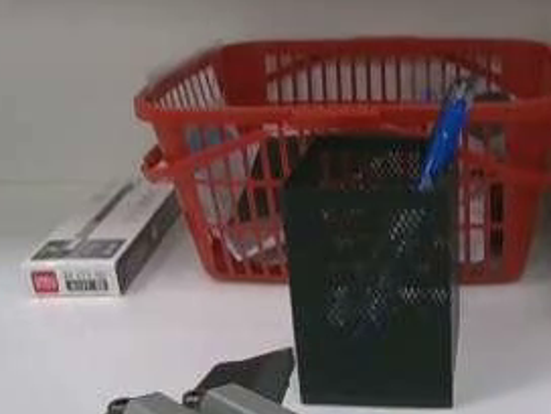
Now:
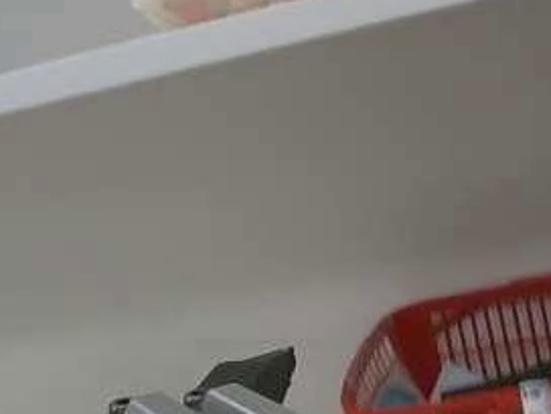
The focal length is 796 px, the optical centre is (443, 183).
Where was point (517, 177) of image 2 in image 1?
out of view
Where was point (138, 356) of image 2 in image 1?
out of view
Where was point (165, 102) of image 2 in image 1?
out of view
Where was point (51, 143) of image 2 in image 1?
out of view
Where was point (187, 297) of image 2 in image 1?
out of view
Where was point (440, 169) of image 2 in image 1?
out of view
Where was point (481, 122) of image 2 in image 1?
out of view
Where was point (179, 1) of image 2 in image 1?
out of view
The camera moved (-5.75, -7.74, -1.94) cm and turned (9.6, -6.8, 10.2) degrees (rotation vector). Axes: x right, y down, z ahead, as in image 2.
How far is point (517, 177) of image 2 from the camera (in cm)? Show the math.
Match in image 1: out of view, so can't triangulate
Depth ~ 60.4 cm
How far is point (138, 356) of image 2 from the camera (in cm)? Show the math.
Match in image 1: out of view, so can't triangulate
Depth ~ 68.0 cm
